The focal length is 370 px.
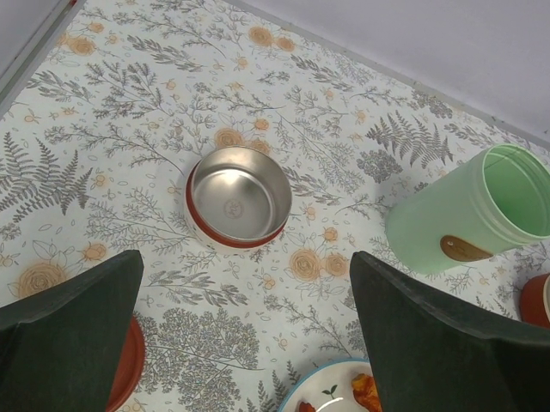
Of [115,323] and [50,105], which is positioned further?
[50,105]

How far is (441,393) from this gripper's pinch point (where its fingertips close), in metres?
0.085

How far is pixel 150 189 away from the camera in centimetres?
41.1

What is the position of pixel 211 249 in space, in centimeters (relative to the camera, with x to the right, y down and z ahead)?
(-7.1, 4.8, 40.8)

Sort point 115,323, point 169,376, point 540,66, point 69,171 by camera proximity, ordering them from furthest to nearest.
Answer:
1. point 540,66
2. point 69,171
3. point 169,376
4. point 115,323

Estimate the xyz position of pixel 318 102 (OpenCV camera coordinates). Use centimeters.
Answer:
(6.3, -15.2, 55.0)

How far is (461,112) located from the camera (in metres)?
0.655

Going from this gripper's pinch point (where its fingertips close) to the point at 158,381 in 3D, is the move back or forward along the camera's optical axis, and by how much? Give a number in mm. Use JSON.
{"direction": "forward", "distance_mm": 192}

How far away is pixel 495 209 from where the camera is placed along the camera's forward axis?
35.7 centimetres

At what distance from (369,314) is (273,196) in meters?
0.312

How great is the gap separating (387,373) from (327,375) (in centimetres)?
30.0

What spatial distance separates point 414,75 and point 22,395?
70.5cm

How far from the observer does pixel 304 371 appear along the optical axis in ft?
1.286

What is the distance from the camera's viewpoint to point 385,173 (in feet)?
1.771

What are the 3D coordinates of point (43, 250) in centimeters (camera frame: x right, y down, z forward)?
(-22.9, 4.4, 34.9)

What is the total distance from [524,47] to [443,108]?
0.133 metres

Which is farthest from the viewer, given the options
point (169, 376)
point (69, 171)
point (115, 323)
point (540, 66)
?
point (540, 66)

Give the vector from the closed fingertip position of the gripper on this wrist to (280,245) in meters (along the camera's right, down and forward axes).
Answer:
(0.017, 0.027, 0.290)

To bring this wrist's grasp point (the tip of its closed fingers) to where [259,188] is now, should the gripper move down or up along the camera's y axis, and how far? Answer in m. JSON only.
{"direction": "up", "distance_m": 0.041}

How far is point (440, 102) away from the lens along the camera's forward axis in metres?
0.647

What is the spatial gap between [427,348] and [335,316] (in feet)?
1.167

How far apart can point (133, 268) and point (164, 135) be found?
1.102 ft

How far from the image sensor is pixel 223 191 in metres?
0.434

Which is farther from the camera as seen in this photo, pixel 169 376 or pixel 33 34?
pixel 33 34

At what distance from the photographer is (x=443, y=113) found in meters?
0.637

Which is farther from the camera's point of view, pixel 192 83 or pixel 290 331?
pixel 192 83

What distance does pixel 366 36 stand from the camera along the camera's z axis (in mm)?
614
